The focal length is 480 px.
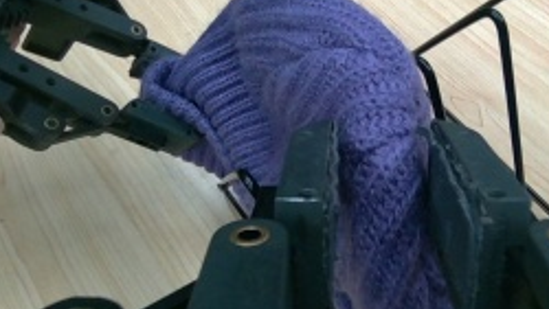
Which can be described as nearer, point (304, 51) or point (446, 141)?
point (446, 141)

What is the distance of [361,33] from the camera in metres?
0.132

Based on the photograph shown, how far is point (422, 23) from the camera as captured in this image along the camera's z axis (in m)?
0.368

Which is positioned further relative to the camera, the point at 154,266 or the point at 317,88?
the point at 154,266

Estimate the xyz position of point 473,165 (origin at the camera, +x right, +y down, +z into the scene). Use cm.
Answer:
(3.5, 0.2, 8.0)

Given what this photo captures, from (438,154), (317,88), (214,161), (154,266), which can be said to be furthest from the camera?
(154,266)

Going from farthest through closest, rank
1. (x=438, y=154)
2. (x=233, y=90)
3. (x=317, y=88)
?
(x=233, y=90), (x=317, y=88), (x=438, y=154)

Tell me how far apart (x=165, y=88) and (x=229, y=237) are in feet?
0.555

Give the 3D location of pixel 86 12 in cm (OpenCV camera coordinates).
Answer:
(-8.0, -6.2, 21.6)

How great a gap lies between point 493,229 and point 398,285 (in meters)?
0.033

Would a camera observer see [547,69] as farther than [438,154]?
Yes

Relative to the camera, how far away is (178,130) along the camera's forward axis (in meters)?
0.223

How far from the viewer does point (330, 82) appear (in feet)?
0.407

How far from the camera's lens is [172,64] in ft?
0.745

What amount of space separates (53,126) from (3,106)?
19 mm

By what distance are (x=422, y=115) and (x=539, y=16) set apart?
309 millimetres

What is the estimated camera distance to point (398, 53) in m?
0.128

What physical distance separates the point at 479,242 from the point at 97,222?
0.299 metres

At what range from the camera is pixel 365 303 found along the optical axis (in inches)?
4.22

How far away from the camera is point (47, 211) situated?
340 mm

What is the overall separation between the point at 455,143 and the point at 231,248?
0.158 ft

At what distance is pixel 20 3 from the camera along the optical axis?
205 mm

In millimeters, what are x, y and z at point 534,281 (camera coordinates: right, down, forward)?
(36, 18, 63)
